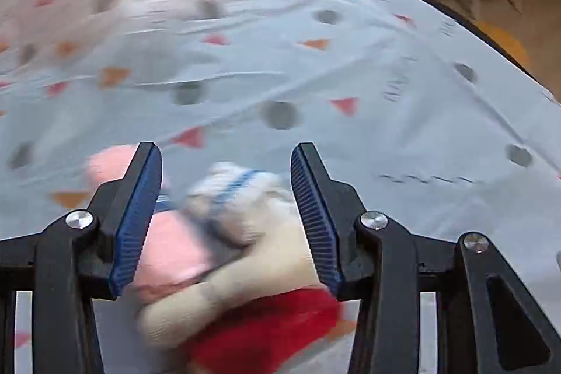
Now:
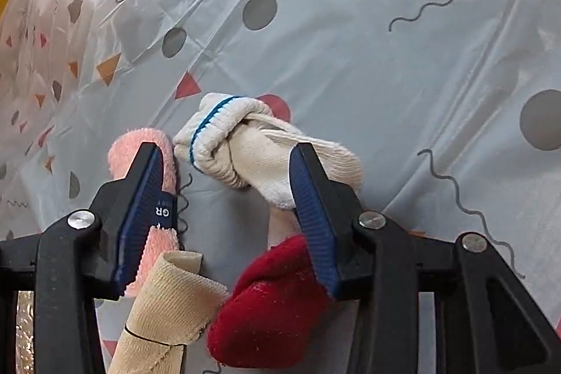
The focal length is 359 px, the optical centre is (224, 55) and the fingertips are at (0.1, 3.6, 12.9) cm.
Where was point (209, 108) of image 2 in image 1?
[236, 173]
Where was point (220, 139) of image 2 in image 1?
[250, 201]
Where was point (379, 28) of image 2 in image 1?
[371, 175]
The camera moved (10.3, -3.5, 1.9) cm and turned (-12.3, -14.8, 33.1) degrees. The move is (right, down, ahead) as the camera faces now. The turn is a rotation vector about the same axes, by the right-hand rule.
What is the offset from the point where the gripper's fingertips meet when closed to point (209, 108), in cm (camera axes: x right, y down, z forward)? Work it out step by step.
Same point in image 1: (236, 173)
Lens distortion: small
With the camera's turn undone = (236, 173) rotated by (12.3, 14.8, -33.1) degrees = (368, 48)
Shift in x = 368 - 209 = 159 px
Pixels from centre = 368 - 224 = 144 px
Depth = (focal length * move right - pixels from centre * move ahead) / shift = (359 * 10.3 - 144 * 1.9) / 159 = (3697.7 - 273.6) / 159 = 3424.1 / 159 = 21.5 cm
Right of the camera = (x - centre x) * depth / focal length = (209 - 224) * 21.5 / 359 = -0.9 cm
Down from the camera = (y - centre y) * depth / focal length = (108 - 55) * 21.5 / 359 = 3.2 cm
From the fingertips = (right, down, depth) - fingertips = (-0.9, 3.2, 21.5) - (0.1, 3.6, 12.9) = (-1.0, -0.4, 8.6) cm
Would closing now pinch that exact spot? no
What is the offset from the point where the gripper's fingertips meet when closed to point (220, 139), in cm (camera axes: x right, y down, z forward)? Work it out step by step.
Same point in image 1: (250, 201)
Lens distortion: small
With the camera's turn undone = (250, 201) rotated by (12.3, 14.8, -33.1) degrees = (396, 64)
Shift in x = 396 - 220 = 176 px
Pixels from centre = 396 - 224 = 172 px
Depth = (focal length * move right - pixels from centre * move ahead) / shift = (359 * 10.3 - 172 * 1.9) / 176 = (3697.7 - 326.8) / 176 = 3370.9 / 176 = 19.2 cm
Right of the camera = (x - centre x) * depth / focal length = (220 - 224) * 19.2 / 359 = -0.2 cm
Down from the camera = (y - centre y) * depth / focal length = (139 - 55) * 19.2 / 359 = 4.5 cm
From the fingertips = (right, down, depth) - fingertips = (-0.2, 4.5, 19.2) - (0.1, 3.6, 12.9) = (-0.3, 0.9, 6.3) cm
Would closing now pinch that exact spot? no
